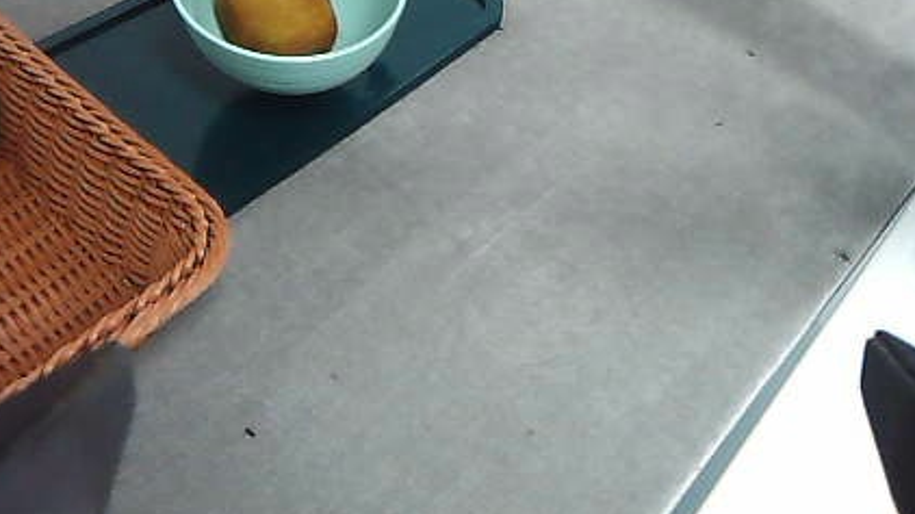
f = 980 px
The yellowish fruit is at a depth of 538 millimetres.
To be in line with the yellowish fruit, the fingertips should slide 124 millimetres left.
